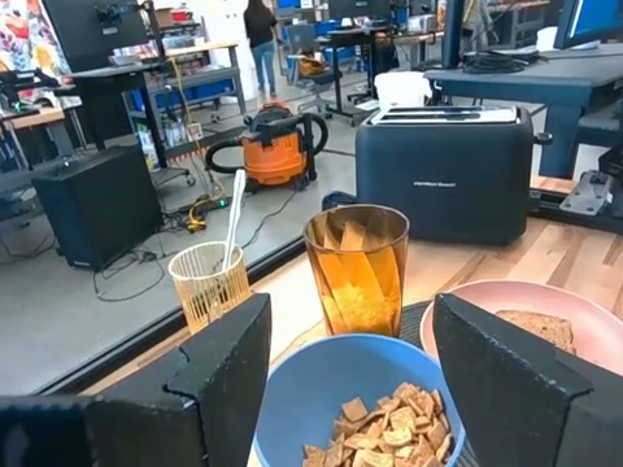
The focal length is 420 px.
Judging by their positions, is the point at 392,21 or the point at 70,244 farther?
the point at 392,21

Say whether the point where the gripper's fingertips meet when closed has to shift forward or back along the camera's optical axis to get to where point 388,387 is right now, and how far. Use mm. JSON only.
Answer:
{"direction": "forward", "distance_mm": 252}

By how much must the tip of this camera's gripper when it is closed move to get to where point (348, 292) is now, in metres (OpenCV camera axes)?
(0.020, 0.030, 0.246)

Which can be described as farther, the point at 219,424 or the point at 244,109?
the point at 244,109

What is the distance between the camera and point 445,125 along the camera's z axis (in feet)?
1.813

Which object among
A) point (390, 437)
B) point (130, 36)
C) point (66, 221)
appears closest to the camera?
point (390, 437)

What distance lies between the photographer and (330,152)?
3962 mm

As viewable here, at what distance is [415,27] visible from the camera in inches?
200.14

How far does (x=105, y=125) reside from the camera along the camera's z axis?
3.379 meters

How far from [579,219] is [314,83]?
4962 mm

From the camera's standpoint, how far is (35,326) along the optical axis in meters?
2.065

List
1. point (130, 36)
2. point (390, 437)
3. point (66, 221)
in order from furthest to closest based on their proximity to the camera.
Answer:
point (130, 36) → point (66, 221) → point (390, 437)

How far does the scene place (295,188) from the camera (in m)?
3.280

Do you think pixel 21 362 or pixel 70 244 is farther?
pixel 70 244

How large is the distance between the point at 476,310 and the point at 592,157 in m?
1.087

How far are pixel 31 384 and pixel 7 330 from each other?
52.6cm

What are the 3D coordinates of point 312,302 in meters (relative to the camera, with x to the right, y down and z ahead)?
(0.001, 0.089, 0.537)

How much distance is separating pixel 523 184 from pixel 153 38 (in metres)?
3.358

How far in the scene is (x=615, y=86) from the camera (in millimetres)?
962

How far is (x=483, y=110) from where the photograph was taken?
58.7 cm

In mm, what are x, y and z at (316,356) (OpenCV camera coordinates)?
(4, 104, 356)

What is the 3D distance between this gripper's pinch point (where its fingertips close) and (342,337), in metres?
0.262

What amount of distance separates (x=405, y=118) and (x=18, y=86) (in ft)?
9.551

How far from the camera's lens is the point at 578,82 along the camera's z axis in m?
0.907

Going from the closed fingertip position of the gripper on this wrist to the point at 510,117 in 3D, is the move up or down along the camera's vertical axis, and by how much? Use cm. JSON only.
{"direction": "up", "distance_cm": 17.3}

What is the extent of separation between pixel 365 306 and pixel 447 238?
0.303 meters

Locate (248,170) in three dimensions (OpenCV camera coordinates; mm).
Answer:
(-494, -496, 3327)
